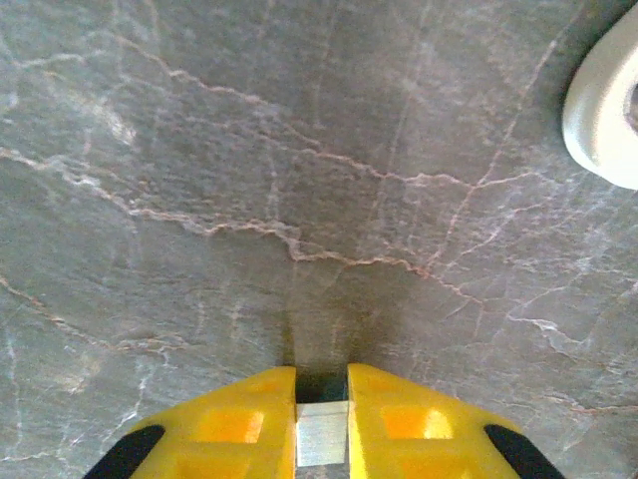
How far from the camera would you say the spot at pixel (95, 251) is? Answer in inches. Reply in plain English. I'd say 2.7 inches.
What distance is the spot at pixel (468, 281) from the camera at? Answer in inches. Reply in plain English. 3.2 inches.
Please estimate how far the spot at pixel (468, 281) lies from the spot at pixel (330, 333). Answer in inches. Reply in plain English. About 1.2 inches.
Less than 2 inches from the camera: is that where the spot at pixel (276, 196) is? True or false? False
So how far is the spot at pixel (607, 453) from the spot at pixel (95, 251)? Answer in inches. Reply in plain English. It comes to 6.3 inches.
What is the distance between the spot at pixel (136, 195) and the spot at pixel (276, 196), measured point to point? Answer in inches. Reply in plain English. Close to 0.9 inches.
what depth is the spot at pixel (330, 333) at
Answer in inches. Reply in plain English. Depth: 3.3 inches.
